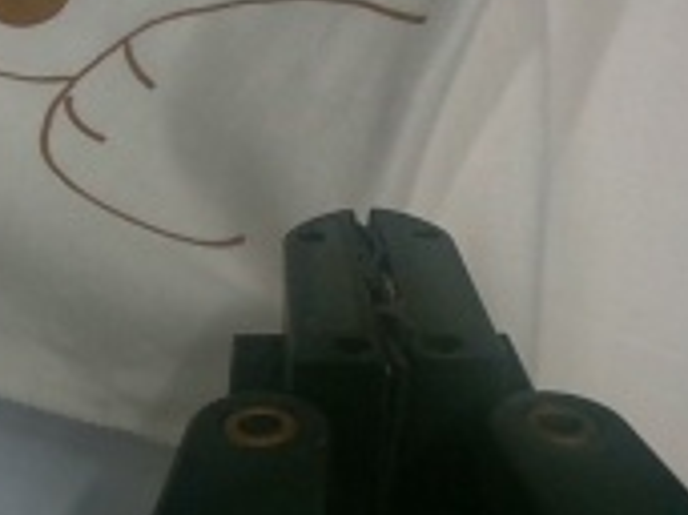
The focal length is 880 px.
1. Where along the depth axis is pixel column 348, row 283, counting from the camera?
9.4 centimeters
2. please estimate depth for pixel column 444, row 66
14.4 centimeters
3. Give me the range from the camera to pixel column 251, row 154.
15.2 centimeters
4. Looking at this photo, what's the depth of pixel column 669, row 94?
17.9 centimeters
